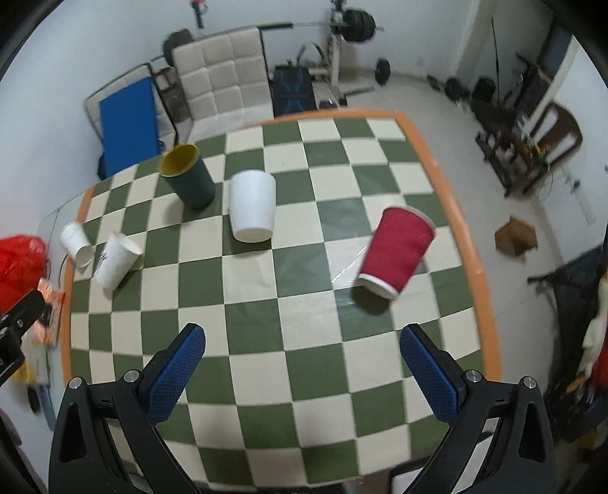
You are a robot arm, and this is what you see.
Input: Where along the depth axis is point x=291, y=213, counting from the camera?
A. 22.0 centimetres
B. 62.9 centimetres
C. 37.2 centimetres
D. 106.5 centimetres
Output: C
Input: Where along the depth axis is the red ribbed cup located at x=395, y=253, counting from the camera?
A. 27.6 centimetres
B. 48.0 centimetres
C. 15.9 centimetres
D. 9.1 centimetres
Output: A
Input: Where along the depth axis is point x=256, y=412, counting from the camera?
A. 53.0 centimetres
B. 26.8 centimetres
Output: B
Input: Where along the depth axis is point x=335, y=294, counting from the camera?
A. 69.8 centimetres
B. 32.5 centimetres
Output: B
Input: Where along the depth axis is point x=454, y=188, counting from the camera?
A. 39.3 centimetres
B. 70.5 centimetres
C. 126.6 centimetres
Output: C
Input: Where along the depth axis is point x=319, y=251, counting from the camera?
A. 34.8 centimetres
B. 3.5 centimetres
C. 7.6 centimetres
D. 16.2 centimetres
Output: A
